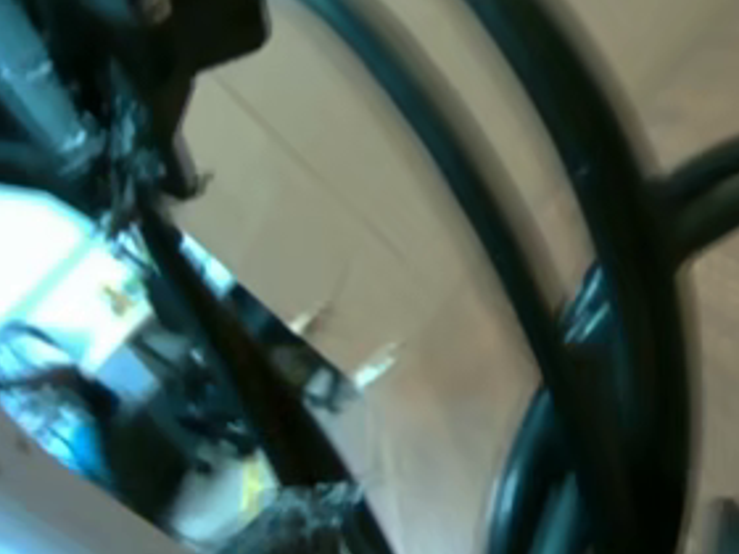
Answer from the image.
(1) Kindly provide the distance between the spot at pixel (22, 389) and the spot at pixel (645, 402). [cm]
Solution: Roughly 419.2 cm.
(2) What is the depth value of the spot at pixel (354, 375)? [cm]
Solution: About 108.2 cm.
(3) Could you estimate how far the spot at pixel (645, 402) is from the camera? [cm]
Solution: Roughly 7.8 cm from the viewpoint.
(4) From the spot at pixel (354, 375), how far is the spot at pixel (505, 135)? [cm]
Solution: It's about 34.6 cm.
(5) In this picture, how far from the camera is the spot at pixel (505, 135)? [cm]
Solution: About 102.0 cm from the camera.
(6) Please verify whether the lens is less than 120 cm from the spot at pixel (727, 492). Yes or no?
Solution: Yes.
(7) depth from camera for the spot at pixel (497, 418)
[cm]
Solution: It's roughly 77.8 cm from the lens.
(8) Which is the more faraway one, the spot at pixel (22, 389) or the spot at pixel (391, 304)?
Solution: The spot at pixel (22, 389), I'd say.
